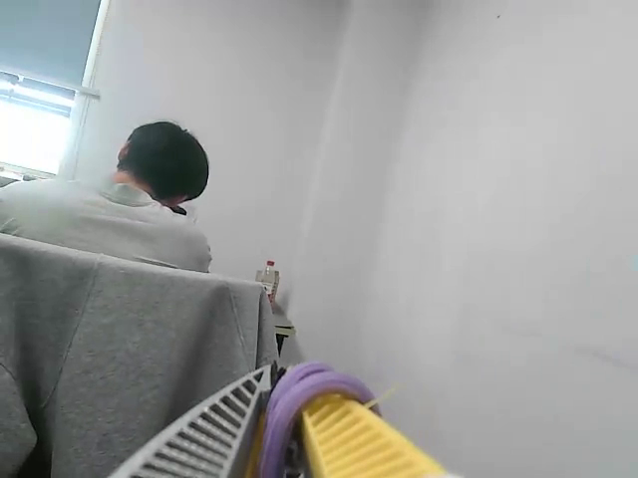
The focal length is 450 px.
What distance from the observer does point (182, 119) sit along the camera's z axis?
6.526 feet

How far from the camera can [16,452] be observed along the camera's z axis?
49.6 cm

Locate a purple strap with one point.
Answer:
(314, 390)
